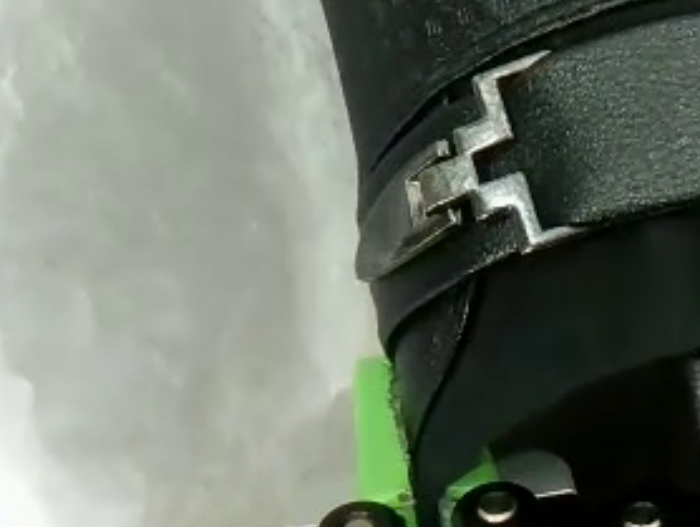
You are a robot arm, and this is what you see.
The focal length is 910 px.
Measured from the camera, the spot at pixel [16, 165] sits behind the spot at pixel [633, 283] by seven centimetres.
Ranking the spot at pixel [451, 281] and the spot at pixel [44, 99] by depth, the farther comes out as the spot at pixel [44, 99].
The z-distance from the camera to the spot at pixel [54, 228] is eighteen centimetres.
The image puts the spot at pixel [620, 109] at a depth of ten centimetres.
